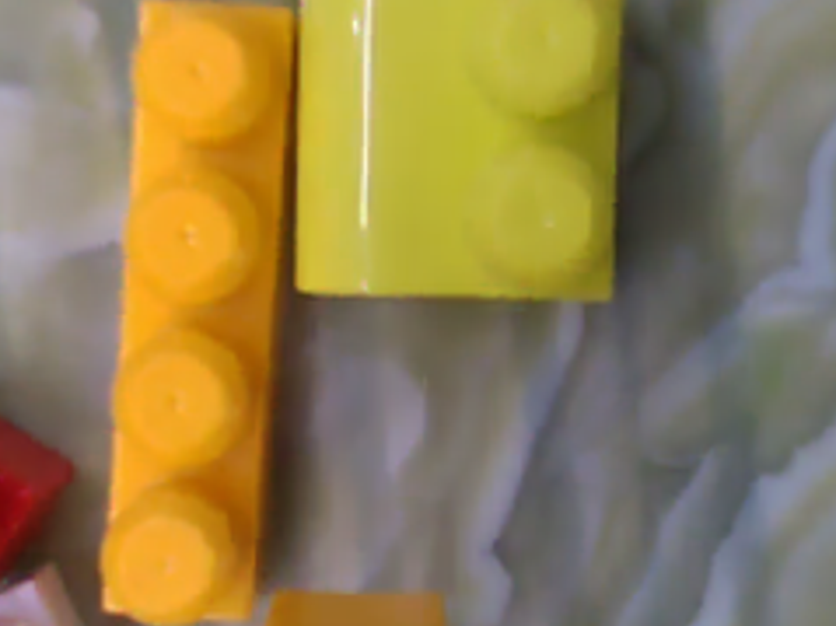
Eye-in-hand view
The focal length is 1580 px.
* **the long orange-yellow brick at (190,313) width:** 3.1 cm
* **the long orange-yellow brick at (190,313) end-to-end length:** 11.9 cm
* **distance camera to the long orange-yellow brick at (190,313):** 31.2 cm
* **the yellow block at (459,134) z distance from camera:** 29.7 cm
